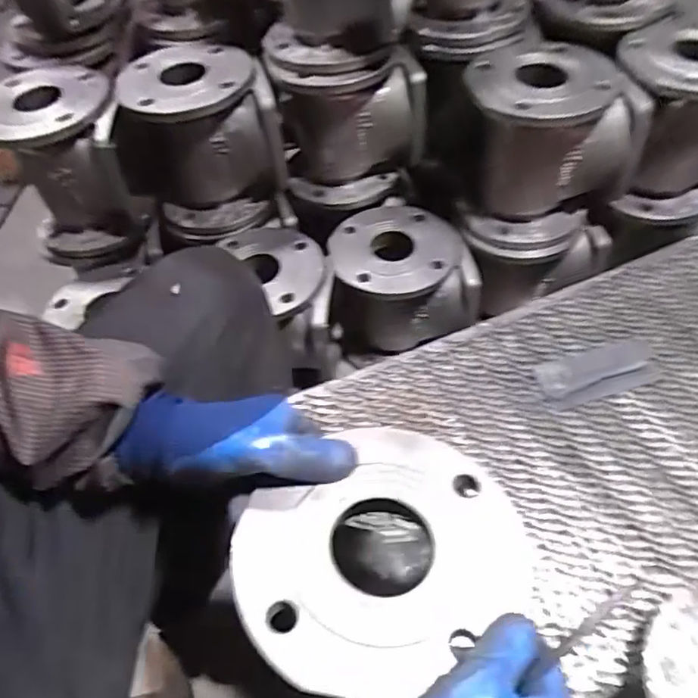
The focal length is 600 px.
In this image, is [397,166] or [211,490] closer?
[211,490]

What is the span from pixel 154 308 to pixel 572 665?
448 mm

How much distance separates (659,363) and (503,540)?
0.400 meters

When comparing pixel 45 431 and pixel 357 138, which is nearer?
pixel 45 431

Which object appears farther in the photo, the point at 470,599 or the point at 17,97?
the point at 17,97

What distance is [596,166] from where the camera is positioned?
2.444ft

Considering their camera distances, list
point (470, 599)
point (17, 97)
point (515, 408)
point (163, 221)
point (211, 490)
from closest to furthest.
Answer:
point (470, 599) < point (211, 490) < point (515, 408) < point (17, 97) < point (163, 221)

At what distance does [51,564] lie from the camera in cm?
39.8

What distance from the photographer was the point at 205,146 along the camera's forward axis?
2.452ft

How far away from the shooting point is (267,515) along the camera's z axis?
1.259 feet

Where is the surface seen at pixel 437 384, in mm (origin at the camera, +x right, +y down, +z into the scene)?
(102, 41, 688)

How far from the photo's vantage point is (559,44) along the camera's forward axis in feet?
2.356

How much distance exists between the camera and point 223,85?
2.334ft

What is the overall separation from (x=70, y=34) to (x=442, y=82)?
0.483 m

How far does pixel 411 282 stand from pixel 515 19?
0.342 meters

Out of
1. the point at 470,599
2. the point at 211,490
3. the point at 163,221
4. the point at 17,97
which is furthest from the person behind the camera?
the point at 163,221

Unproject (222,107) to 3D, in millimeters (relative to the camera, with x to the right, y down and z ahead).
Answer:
(-147, -281, 694)

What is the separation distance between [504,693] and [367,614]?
3.47 inches

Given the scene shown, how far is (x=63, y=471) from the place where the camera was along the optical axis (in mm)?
377

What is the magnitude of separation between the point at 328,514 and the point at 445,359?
0.359m

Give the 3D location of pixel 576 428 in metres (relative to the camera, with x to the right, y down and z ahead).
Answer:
(0.243, 0.085, 0.639)

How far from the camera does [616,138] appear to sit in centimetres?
71.5

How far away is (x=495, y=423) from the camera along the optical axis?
65.4 centimetres
